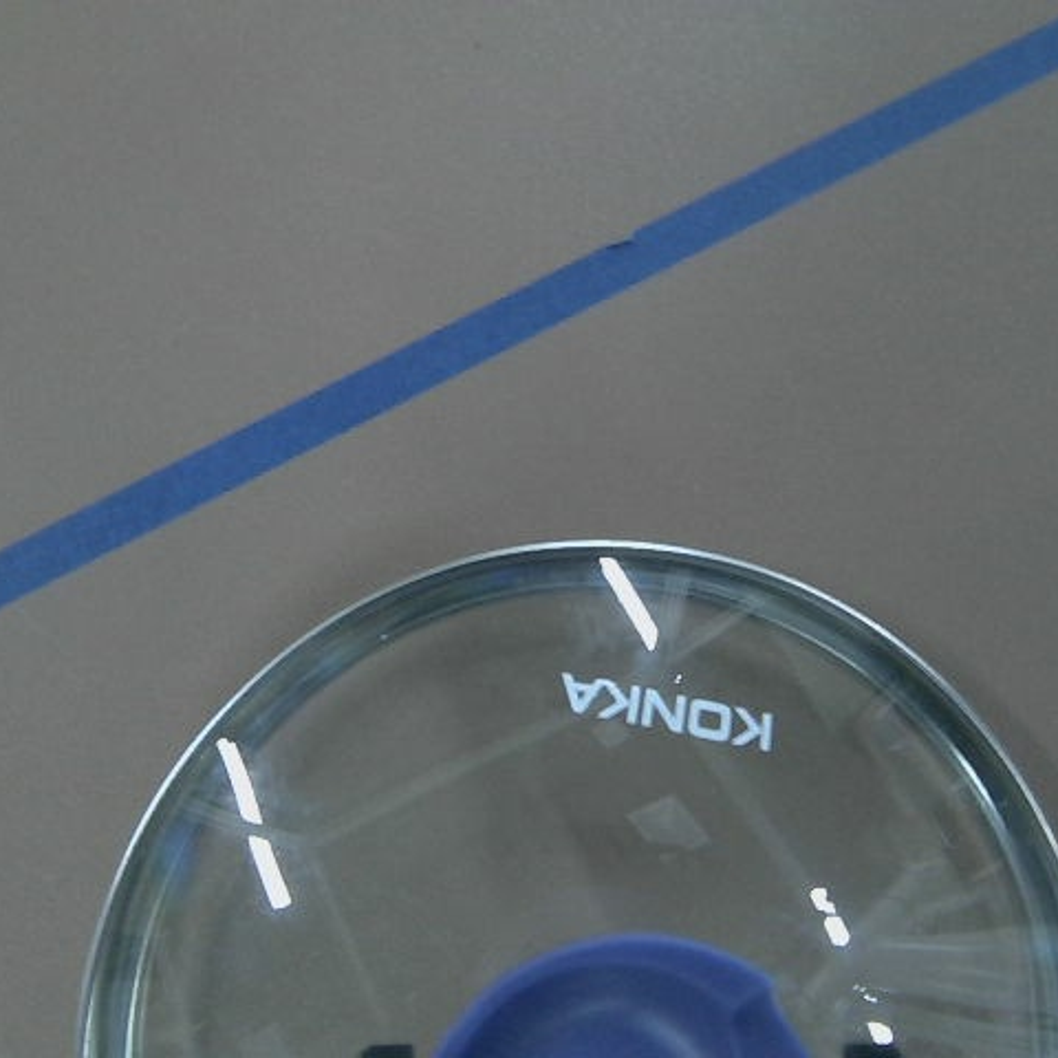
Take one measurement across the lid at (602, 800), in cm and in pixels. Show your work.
Actual size: about 16.3 cm
Endpoints: (157, 800), (1030, 800)
Size in pixels = 1030 - 157 = 873 px
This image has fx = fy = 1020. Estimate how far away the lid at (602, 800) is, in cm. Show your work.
Distance = focal length * actual size / size in pixels = 1020 * 16.3 / 873 = 19.0 cm
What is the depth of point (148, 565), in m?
0.20
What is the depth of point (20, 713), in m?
0.20
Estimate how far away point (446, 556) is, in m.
0.20
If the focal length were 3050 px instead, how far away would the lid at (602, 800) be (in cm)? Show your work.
Distance = focal length * actual size / size in pixels = 3050 * 16.3 / 873 = 56.9 cm
